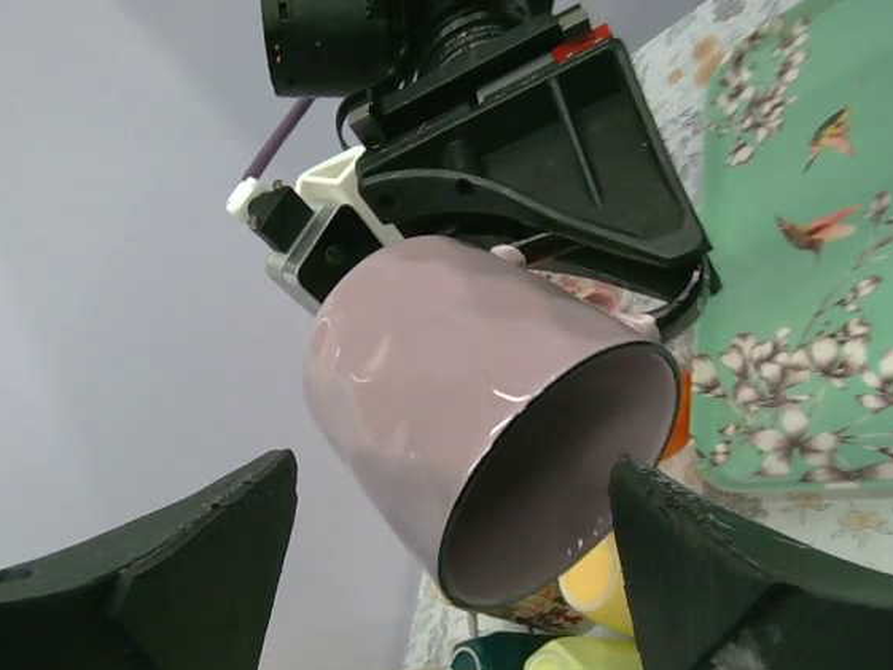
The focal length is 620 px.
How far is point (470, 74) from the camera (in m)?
0.213
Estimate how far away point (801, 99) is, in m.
0.535
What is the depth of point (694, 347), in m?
0.527
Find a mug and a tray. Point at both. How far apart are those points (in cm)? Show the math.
Mug: at (481, 398), depth ≈ 14.2 cm
Tray: at (828, 366), depth ≈ 44.1 cm
Offset across the image ≈ 26.1 cm
Depth offset = 44.1 − 14.2 = 29.9 cm
Distance = √(offset across the image² + depth offset²) = √(26.1² + 29.9²) = 39.7 cm
